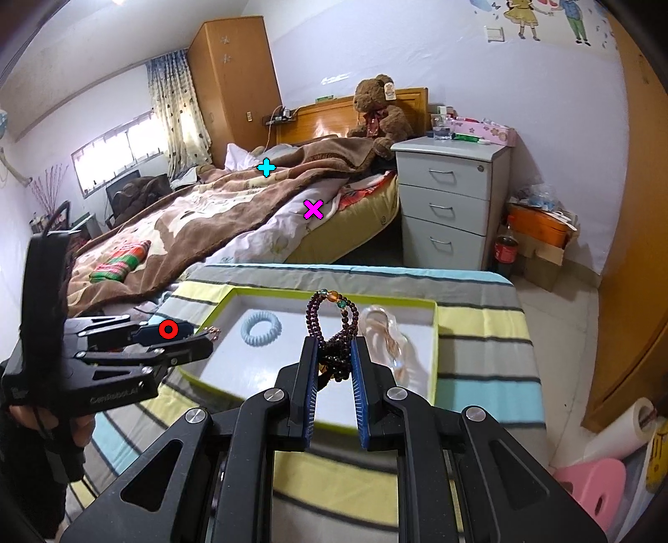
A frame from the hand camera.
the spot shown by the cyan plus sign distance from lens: 131.8cm
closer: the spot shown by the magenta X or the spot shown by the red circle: The spot shown by the red circle
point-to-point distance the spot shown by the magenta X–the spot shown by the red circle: 71.1cm
